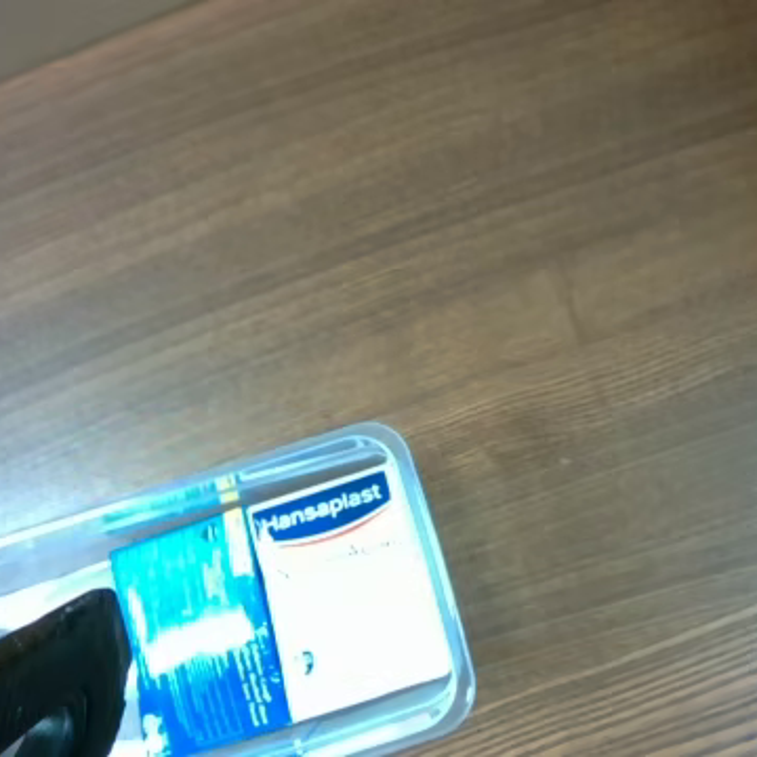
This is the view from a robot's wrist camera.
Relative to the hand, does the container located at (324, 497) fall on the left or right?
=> The container located at (324, 497)? left.
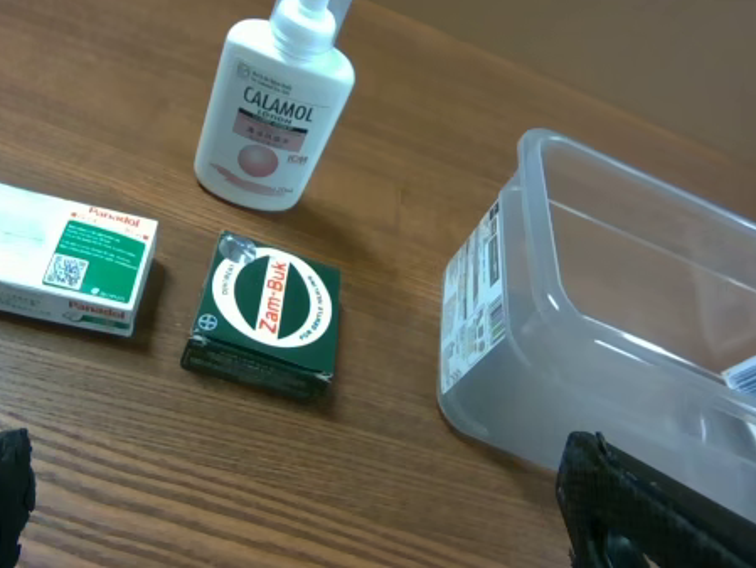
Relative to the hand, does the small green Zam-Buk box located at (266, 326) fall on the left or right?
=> The small green Zam-Buk box located at (266, 326)? left.
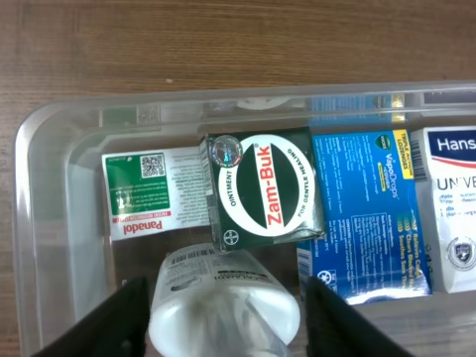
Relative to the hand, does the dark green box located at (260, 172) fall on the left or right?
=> The dark green box located at (260, 172)? right.
